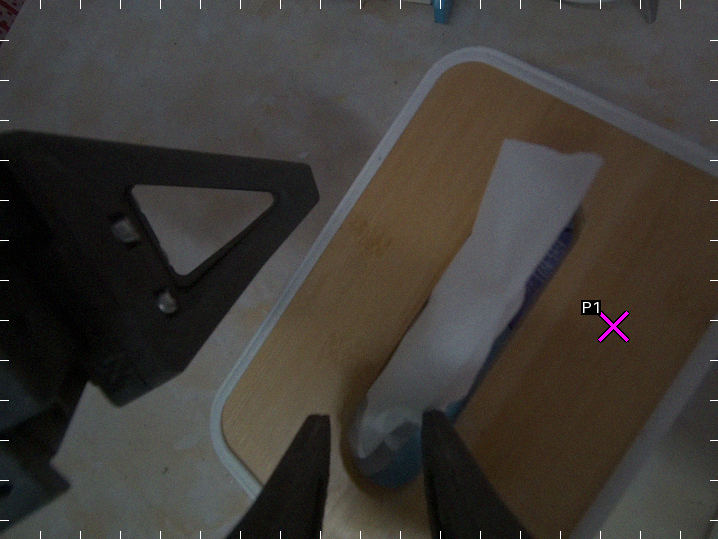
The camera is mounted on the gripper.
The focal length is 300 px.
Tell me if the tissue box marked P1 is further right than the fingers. Yes
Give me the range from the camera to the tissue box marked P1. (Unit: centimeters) The camera is 9.6 centimetres from the tissue box marked P1.
